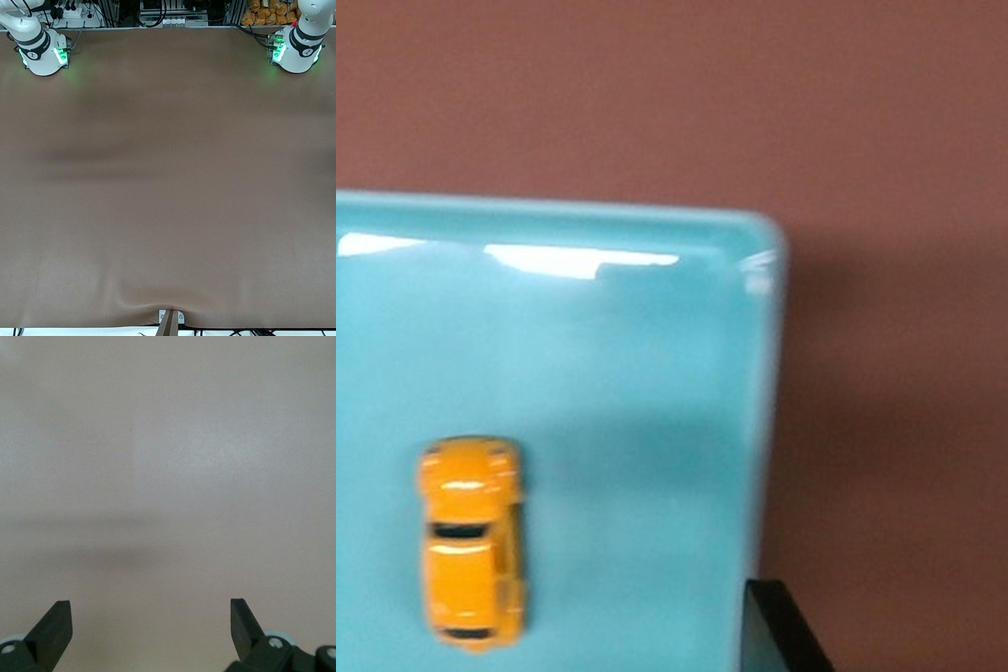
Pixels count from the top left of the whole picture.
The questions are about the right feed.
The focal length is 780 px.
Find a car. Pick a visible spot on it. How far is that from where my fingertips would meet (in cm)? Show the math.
Where the fingertips would meet: at (516, 623), depth ≈ 16.4 cm
Car: at (468, 544), depth ≈ 35.7 cm
Forward = object depth − fingertip depth = 35.7 − 16.4 = 19.3 cm
Right of the fingertips ≈ -3.4 cm
Down from the fingertips ≈ 3.6 cm
Total distance = √(forward² + right² + down²) = √(19.3² + (-3.4)² + 3.6²) = 19.9 cm
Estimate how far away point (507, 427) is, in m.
0.386
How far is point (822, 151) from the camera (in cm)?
36.0
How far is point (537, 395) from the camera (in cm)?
38.3
